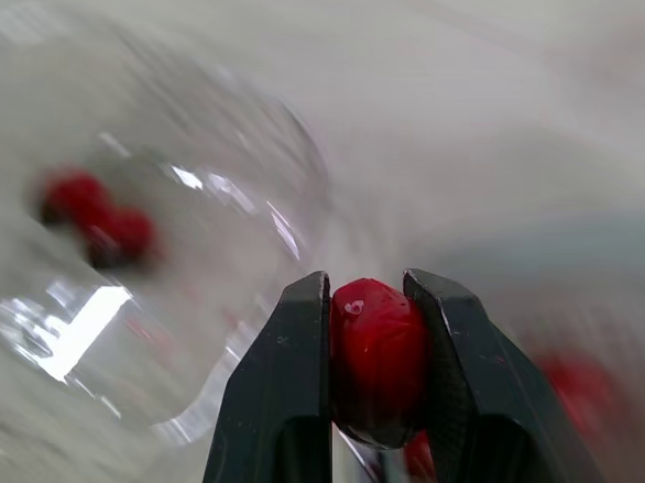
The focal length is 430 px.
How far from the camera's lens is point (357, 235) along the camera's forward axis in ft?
0.681

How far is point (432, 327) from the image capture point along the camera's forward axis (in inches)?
2.95

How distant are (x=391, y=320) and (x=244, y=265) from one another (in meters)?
0.144

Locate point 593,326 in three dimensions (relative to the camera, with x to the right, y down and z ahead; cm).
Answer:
(12.2, 3.8, 19.0)

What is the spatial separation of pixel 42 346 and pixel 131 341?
42 millimetres

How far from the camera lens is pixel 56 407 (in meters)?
0.191

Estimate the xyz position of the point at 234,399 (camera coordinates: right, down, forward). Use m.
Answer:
(-0.012, 0.022, 0.061)

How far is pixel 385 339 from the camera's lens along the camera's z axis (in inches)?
2.83

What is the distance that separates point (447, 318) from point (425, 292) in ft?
0.036

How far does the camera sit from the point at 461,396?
59mm

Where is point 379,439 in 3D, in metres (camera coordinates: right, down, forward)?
(0.010, 0.035, 0.074)

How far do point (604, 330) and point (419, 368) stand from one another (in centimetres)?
16.0

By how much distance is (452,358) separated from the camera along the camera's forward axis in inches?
2.51

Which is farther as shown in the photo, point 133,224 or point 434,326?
point 133,224

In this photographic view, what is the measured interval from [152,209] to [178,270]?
0.120 ft

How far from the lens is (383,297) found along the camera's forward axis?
8.1 cm

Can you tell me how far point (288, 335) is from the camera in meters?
0.068

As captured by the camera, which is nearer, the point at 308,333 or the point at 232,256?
the point at 308,333

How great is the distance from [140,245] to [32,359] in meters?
0.070

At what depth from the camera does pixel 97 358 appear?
0.197m

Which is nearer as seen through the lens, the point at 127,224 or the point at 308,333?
the point at 308,333
